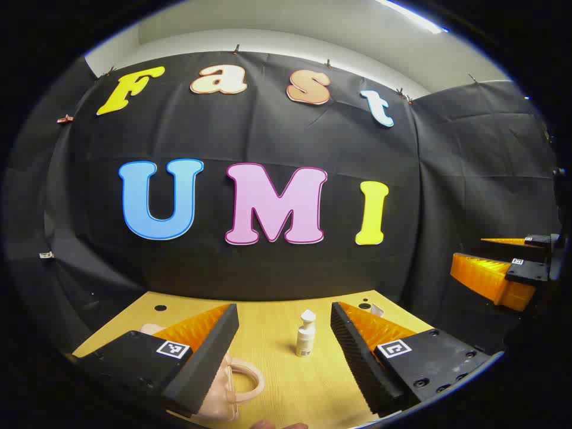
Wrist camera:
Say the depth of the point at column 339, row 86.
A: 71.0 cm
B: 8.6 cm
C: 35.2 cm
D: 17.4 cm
A: 71.0 cm
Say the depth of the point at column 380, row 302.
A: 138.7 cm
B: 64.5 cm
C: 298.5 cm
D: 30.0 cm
B: 64.5 cm
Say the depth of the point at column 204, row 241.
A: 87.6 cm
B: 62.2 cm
B: 62.2 cm
